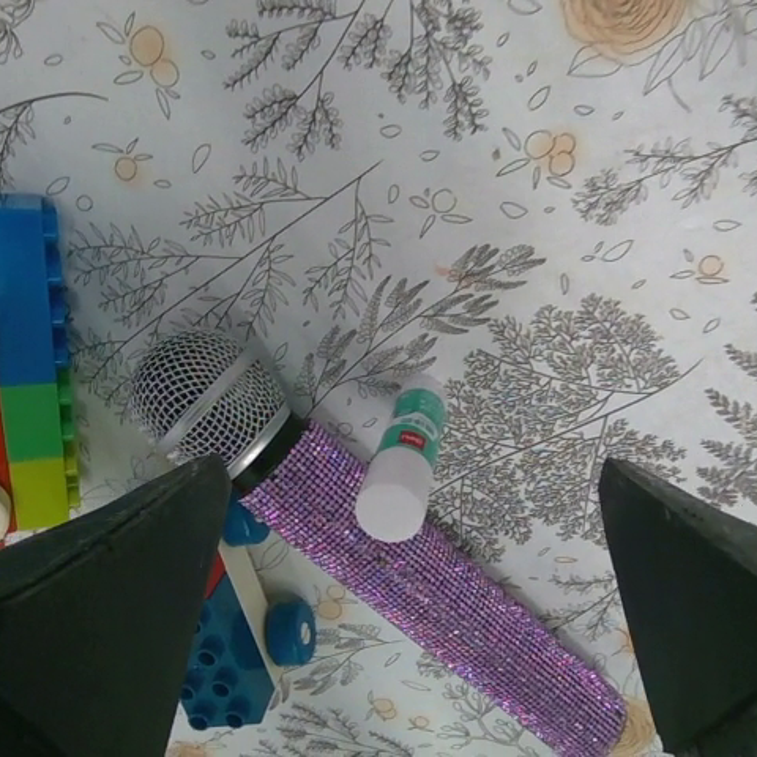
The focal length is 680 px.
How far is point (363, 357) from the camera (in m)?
0.261
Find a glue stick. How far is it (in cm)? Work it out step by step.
Location: (398, 481)
Edge pixels: (378, 451), (435, 465)
Size in the image = √((435 - 378)² + (465 - 451)²) = 59 px
True size ≈ 1.7 cm
Depth = focal length · true size / size in the image = 680 · 1.7 / 59 = 19.6 cm
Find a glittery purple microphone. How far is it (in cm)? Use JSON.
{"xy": [207, 398], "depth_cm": 22.5}
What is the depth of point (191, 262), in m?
0.256
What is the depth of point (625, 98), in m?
0.216
